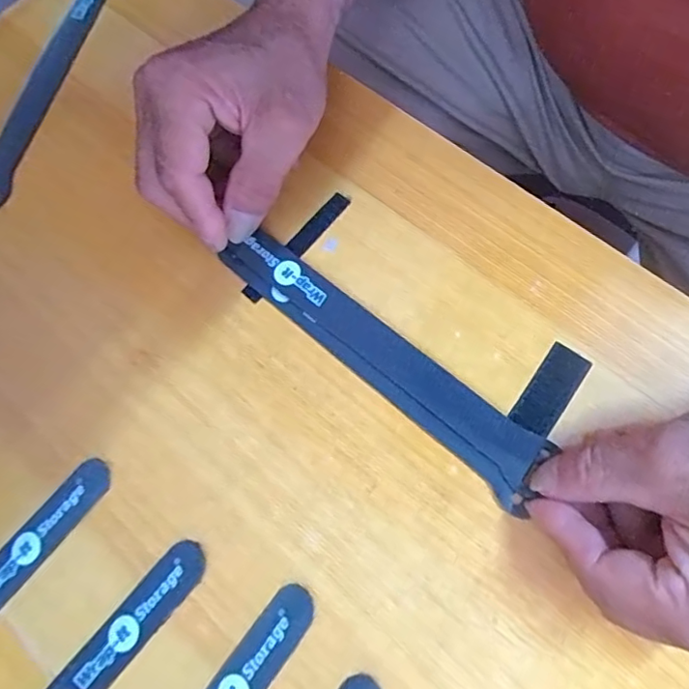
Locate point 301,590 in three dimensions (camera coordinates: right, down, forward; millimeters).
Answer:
(-16, 101, 267)

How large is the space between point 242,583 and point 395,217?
179 mm

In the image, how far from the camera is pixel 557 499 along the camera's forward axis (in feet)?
0.771

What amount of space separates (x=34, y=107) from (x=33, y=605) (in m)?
0.261

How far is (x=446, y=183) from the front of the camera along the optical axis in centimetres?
28.9

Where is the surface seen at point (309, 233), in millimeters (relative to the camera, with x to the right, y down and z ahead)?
(-18, -60, 300)

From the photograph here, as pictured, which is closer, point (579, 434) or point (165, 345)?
point (579, 434)

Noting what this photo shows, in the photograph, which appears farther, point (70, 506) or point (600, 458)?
point (70, 506)

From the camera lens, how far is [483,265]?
277 millimetres

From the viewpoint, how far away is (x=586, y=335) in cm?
26.1

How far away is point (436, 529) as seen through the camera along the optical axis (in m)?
0.260

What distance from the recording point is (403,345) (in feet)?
0.907

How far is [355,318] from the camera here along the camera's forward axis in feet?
0.925

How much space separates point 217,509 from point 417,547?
0.298 feet

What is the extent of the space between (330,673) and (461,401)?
119mm

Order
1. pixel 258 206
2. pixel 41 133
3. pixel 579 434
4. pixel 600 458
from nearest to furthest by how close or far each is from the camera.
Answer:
pixel 600 458 < pixel 579 434 < pixel 258 206 < pixel 41 133

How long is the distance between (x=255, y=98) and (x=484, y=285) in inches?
5.54

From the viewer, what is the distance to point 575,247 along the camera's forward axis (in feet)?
0.886

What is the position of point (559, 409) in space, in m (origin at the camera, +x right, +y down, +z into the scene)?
(0.099, 0.029, 0.257)

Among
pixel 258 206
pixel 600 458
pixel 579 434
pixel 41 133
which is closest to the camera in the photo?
pixel 600 458

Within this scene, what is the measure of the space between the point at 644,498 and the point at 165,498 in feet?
0.668

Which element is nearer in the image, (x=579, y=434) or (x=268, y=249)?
(x=579, y=434)

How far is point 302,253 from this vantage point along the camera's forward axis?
11.70 inches
